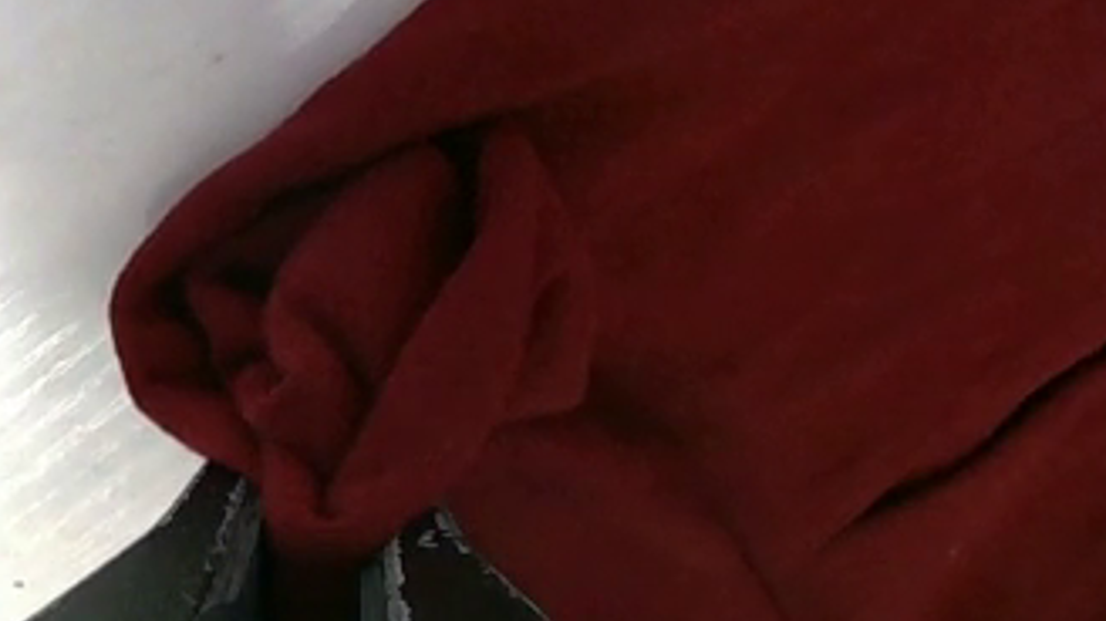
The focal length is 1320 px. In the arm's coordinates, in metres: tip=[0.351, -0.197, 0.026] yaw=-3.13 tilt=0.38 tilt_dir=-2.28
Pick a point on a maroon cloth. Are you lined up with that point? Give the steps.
Maroon cloth: pixel (895, 248)
Spot straight below the gripper: (309, 391)
Offset right in the picture: about 0.074 m
Offset up in the picture: about 0.012 m
Picture right, in the arm's axes = (cos(yaw), sin(yaw)) = (cos(-3.13), sin(-3.13)) = (-1.000, -0.012)
Picture up, in the arm's axes = (-sin(yaw), cos(yaw)) = (0.012, -1.000)
Move = offset right * picture right + offset up * picture up = 0.074 * (-1.000, -0.012) + 0.012 * (0.012, -1.000) = (-0.074, -0.013) m
Goal = tip + move = (0.351, -0.197) + (-0.074, -0.013) = (0.277, -0.210) m
Length of the move = sqrt((-0.074)^2 + (-0.013)^2) = 0.075 m
Lined up (within 0.02 m)? 0.075 >= 0.02, so no
